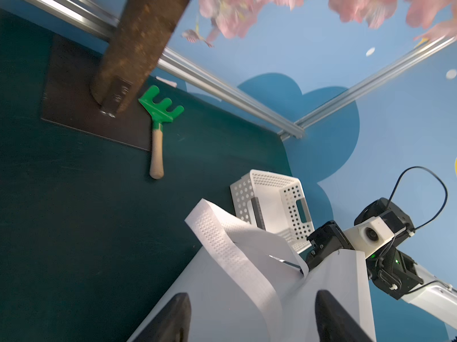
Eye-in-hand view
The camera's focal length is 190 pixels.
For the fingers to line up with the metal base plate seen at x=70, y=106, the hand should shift 25.7 centimetres to the left.
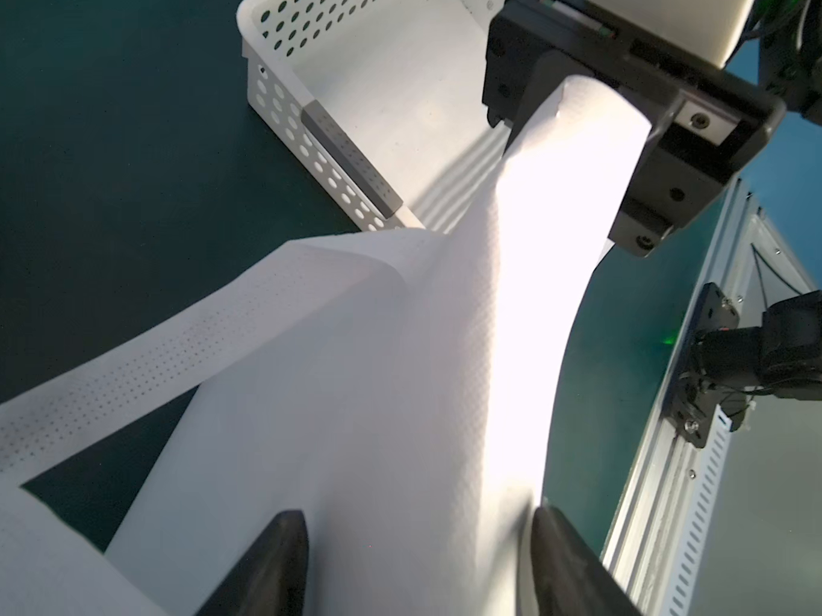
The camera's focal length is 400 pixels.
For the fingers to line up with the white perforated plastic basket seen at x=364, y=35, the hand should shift 5.2 centimetres to the left.
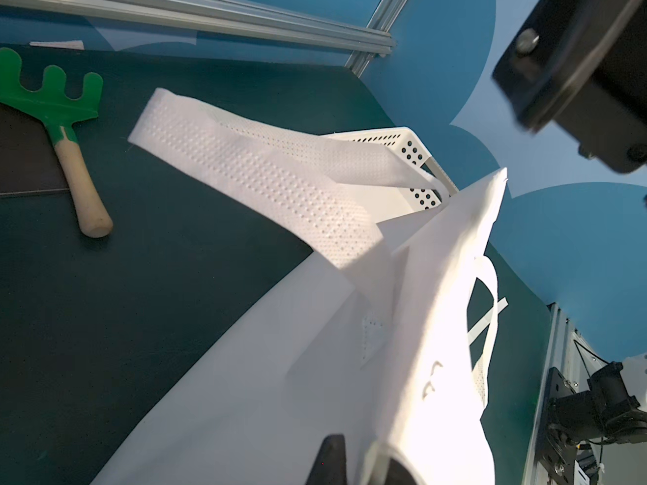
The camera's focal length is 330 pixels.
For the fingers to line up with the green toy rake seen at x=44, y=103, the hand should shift 27.8 centimetres to the left.
